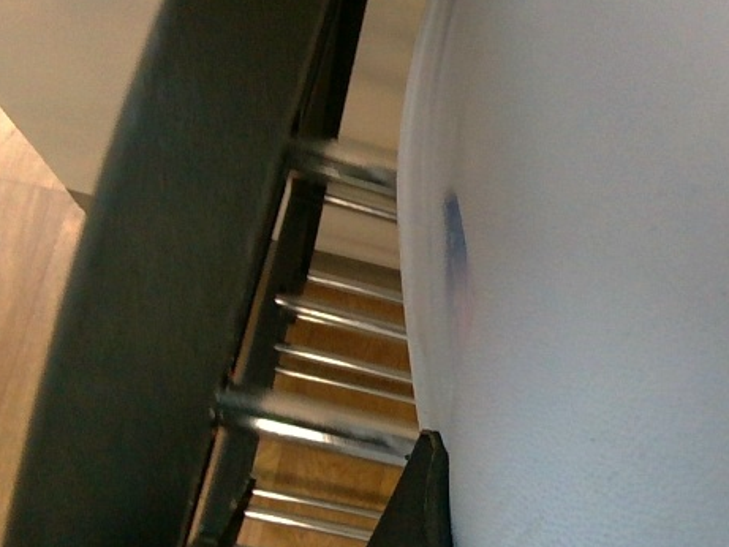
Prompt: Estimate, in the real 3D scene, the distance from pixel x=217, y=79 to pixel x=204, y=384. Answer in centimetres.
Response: Close to 4.3 cm.

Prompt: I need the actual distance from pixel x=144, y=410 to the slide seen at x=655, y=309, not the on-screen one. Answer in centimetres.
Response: Best guess: 6.6 cm.

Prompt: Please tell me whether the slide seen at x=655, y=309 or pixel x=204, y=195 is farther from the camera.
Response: Pixel x=204, y=195.

